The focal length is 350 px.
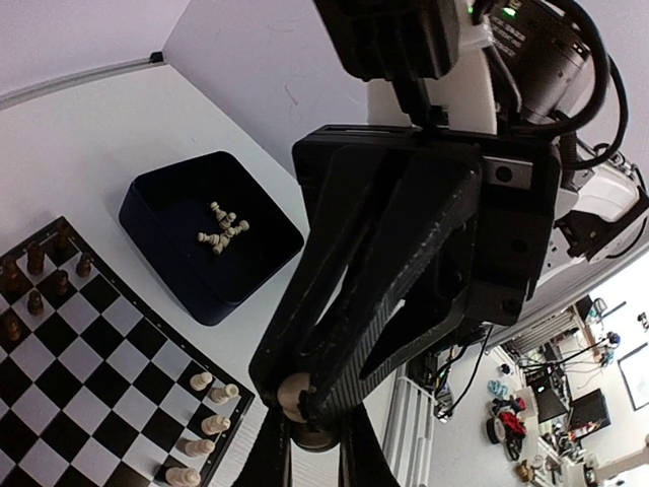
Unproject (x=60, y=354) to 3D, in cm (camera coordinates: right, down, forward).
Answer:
(-21.8, 10.0, 22.8)

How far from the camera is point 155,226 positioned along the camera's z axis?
0.336 meters

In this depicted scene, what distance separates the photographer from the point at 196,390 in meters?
0.299

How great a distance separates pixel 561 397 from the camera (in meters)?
2.124

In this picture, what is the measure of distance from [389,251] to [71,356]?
0.292 m

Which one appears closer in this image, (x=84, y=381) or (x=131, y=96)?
(x=84, y=381)

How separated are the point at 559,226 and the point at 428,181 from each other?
41.1cm

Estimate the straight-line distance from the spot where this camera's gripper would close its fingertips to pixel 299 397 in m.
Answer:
0.029

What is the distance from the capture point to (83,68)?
18.12 inches

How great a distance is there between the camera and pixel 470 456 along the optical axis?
0.508m

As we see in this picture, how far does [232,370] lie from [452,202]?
1.101 ft

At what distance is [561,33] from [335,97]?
527 mm

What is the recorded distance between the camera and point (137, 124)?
467 mm

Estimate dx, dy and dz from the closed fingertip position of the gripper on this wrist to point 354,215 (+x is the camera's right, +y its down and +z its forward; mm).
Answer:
(11, -59, 1)

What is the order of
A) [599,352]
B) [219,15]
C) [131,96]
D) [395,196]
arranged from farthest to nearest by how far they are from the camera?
[599,352], [219,15], [131,96], [395,196]

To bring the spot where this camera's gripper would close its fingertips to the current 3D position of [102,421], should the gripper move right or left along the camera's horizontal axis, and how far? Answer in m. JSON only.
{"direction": "left", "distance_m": 0.177}

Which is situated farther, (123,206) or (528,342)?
(528,342)

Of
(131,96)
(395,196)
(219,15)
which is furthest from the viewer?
(219,15)

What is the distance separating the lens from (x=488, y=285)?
11.4 cm

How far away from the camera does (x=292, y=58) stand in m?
0.586

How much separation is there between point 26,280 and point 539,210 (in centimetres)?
37.0

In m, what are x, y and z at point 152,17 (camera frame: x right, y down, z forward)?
(-0.308, -0.419, 0.513)

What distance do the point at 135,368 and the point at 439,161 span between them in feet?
0.992

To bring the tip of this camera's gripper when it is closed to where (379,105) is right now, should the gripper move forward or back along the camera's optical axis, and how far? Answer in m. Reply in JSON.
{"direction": "forward", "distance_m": 0.034}

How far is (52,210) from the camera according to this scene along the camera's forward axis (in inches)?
11.98

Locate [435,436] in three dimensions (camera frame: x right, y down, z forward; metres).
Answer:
(0.200, 0.329, 0.484)

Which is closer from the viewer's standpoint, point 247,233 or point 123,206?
point 123,206
